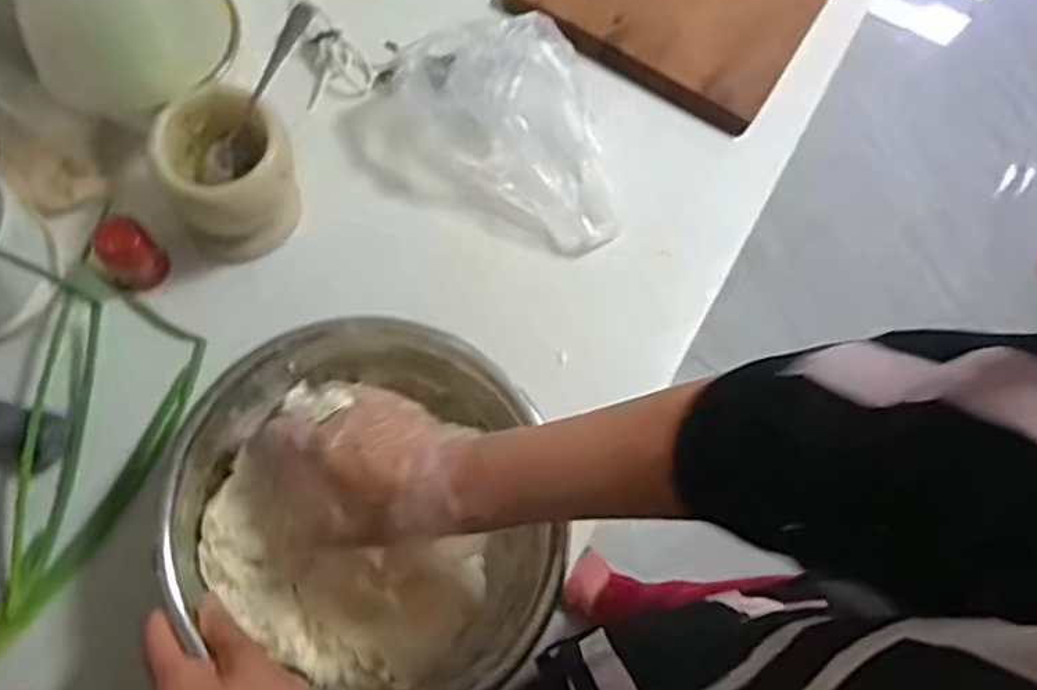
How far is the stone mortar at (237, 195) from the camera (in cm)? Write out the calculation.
Endpoints: (190, 95), (272, 251)
True size ≈ 13.9 cm
Apparent size = √((272 − 190)² + (251 − 95)²) = 176 px
Focal length ≈ 770 px
Distance = focal length × true size / apparent size = 770 × 13.9 / 176 = 60.8 cm
